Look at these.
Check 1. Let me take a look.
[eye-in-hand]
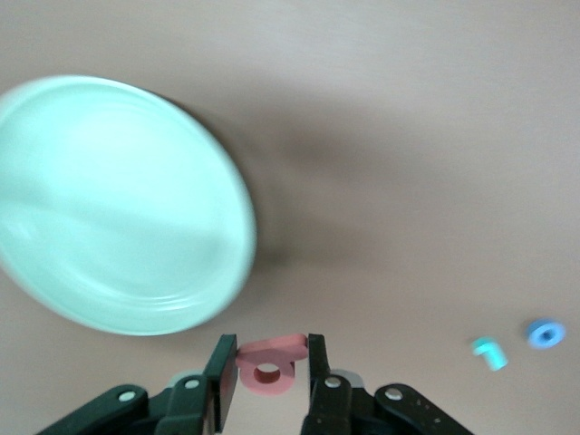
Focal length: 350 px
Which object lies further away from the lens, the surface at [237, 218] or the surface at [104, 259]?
the surface at [104, 259]
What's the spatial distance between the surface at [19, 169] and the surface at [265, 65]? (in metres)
about 0.196 meters
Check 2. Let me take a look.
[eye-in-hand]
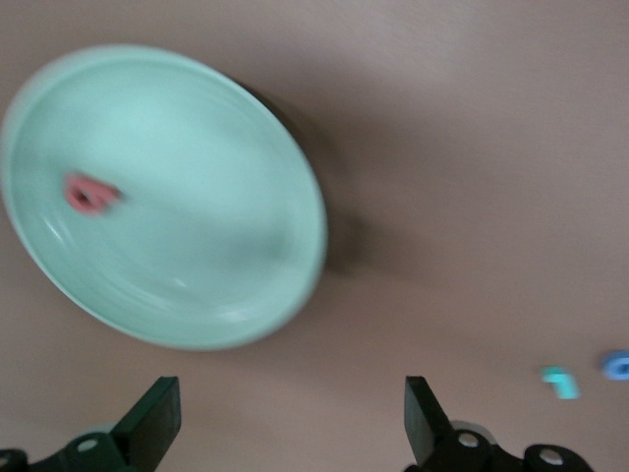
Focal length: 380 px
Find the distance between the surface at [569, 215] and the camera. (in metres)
about 0.246 meters
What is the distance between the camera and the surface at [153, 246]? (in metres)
about 0.270 meters
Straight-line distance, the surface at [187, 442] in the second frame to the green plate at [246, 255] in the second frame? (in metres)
about 0.232 meters
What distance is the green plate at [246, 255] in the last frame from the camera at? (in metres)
about 0.268 meters
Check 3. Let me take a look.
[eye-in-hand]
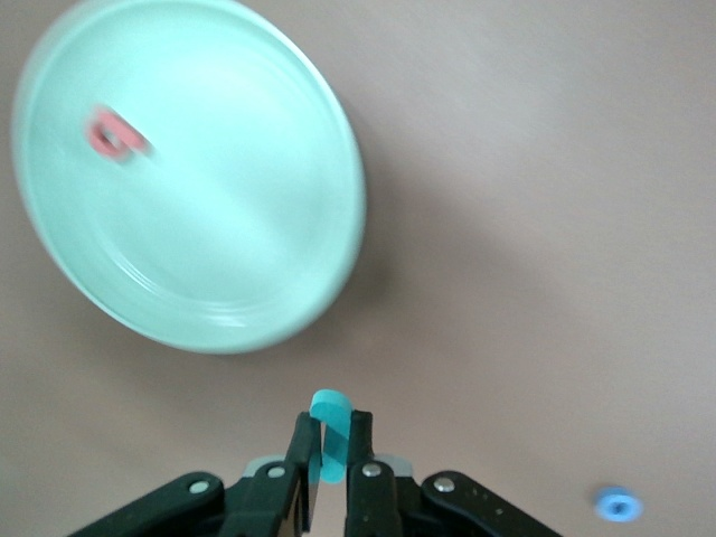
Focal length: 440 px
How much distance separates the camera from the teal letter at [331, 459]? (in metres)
about 0.155 meters
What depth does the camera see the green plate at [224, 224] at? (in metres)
about 0.268 meters
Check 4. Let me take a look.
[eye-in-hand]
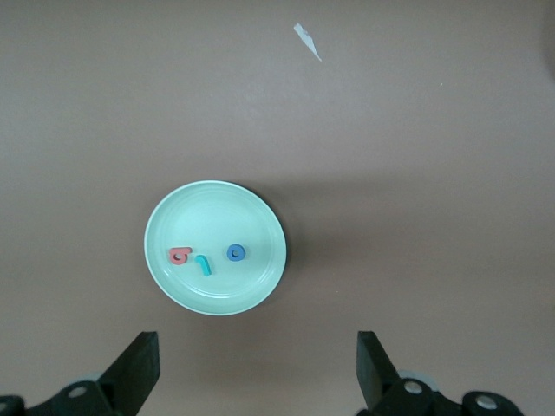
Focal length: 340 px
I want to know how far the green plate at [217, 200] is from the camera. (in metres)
about 0.473 meters
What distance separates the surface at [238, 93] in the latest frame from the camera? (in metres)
about 0.445 meters
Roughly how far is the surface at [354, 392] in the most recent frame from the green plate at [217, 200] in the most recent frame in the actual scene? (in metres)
about 0.375 meters
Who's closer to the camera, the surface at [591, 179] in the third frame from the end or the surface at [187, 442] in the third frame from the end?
the surface at [591, 179] in the third frame from the end
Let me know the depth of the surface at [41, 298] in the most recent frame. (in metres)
about 0.520 meters
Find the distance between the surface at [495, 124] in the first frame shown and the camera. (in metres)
about 0.232 meters
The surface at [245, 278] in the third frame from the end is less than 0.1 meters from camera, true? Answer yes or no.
no
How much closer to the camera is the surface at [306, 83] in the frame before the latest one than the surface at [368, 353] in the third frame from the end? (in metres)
0.082 meters
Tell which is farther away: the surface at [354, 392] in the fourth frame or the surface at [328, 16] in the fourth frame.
the surface at [354, 392] in the fourth frame
